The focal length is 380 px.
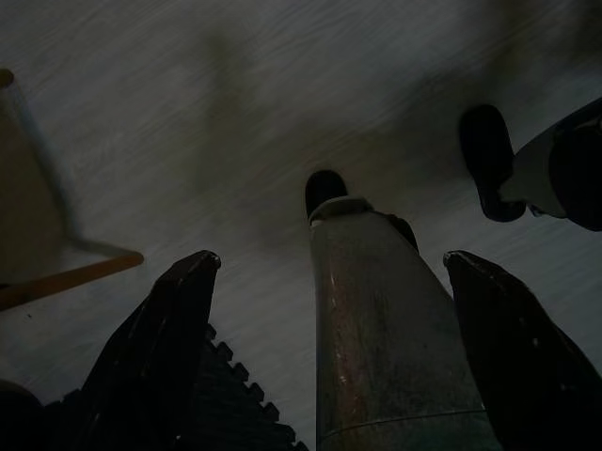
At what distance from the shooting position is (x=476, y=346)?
0.093m

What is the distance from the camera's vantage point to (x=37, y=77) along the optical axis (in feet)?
1.993

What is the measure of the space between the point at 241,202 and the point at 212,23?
27.8 centimetres

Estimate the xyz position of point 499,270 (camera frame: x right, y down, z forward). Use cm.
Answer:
(4.5, 1.2, 8.9)

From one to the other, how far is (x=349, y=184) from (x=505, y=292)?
0.545 meters

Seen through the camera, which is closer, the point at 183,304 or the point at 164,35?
the point at 183,304

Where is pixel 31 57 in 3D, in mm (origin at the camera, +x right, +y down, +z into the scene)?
(-438, -260, 604)

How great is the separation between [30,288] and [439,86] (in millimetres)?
634

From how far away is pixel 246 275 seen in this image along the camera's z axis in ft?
2.143

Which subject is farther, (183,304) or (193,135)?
(193,135)

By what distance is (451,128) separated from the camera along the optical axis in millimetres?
598

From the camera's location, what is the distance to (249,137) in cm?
61.0

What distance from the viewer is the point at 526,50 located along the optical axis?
22.64 inches

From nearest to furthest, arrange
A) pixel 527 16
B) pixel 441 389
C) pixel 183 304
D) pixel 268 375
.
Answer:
pixel 183 304 → pixel 441 389 → pixel 527 16 → pixel 268 375

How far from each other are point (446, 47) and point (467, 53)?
0.112 feet

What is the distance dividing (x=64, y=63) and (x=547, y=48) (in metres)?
0.749

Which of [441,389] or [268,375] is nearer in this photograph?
[441,389]

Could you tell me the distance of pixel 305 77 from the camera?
1.930 feet

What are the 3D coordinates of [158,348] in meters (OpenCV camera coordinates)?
(-0.028, 0.024, 0.072)

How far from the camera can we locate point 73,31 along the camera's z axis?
0.593 m

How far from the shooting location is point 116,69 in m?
0.598

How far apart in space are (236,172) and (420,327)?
0.522 meters

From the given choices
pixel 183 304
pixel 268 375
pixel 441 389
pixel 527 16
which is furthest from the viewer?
pixel 268 375
